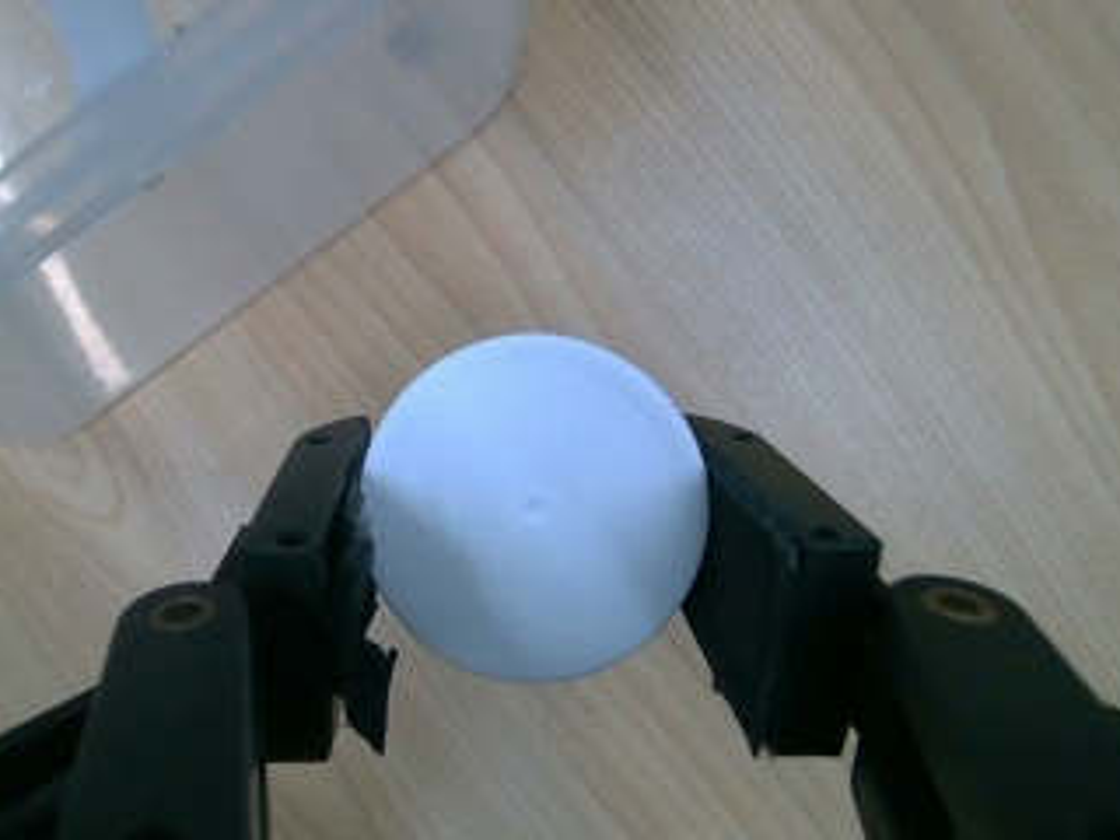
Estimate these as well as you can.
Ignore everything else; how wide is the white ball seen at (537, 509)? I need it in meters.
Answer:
Maybe 0.038m.
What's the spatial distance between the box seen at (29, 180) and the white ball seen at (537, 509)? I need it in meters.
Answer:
About 0.070m apart.
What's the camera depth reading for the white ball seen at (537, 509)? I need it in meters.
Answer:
Close to 0.085m.
